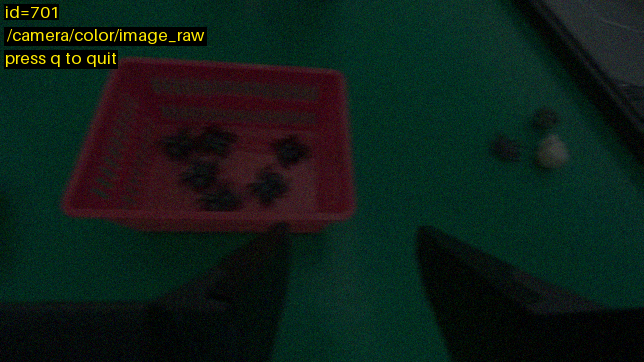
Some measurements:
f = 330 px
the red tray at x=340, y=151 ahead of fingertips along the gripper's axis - 0.104 m
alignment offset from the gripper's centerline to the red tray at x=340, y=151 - Left: 0.002 m and up: 0.002 m
